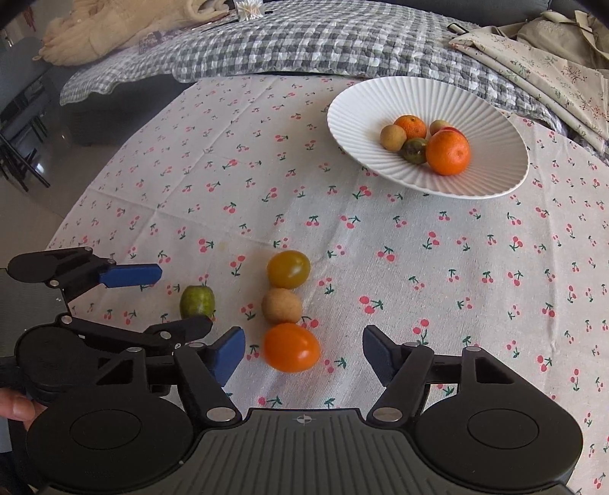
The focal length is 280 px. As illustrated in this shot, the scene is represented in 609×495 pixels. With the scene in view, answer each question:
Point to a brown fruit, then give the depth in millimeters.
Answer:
(281, 305), 190 millimeters

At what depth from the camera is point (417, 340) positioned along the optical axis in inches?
7.16

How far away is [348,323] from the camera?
7.66 inches

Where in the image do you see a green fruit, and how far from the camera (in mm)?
(197,301), 201 mm

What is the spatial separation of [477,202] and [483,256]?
0.064m

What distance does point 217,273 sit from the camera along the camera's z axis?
0.760ft

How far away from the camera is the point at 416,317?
19.0 cm

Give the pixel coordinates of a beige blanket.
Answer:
(99, 30)

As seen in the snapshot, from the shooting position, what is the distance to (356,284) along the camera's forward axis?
20.9 centimetres

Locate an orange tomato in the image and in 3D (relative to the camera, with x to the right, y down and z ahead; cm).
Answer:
(292, 347), at (-0.8, 5.2, 17.0)

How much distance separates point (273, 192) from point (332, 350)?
159mm

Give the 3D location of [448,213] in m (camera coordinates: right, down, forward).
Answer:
(0.130, -0.045, 0.232)

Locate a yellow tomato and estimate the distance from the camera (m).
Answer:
(287, 268), 0.201 m

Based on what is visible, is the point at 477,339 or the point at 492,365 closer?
the point at 492,365

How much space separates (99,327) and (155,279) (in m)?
0.103

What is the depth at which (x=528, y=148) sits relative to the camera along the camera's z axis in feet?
0.855

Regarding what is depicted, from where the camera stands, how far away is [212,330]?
0.207 metres

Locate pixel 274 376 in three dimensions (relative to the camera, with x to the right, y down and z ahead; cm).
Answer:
(-2.1, 7.8, 18.5)

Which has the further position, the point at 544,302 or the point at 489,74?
the point at 489,74

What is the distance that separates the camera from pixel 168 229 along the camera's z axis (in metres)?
0.266

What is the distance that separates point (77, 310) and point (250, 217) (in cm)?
22.3

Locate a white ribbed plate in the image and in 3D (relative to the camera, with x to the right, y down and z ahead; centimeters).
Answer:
(353,114), at (5.2, -16.1, 27.4)

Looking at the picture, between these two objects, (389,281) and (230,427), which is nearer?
(230,427)
